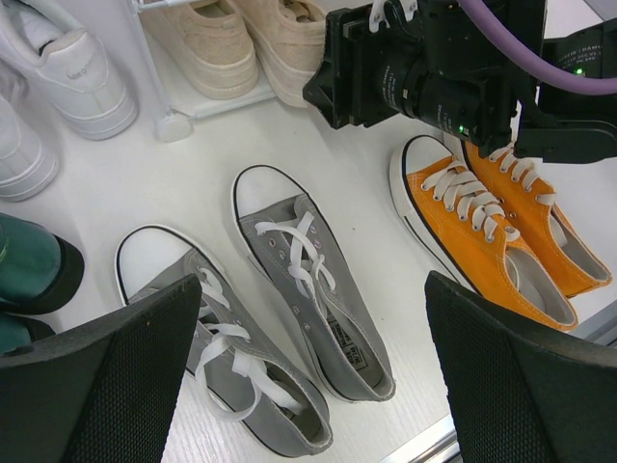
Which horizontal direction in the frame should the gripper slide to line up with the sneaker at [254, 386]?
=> Left
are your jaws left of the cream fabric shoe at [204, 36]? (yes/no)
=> No
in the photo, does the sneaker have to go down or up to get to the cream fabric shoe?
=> Up
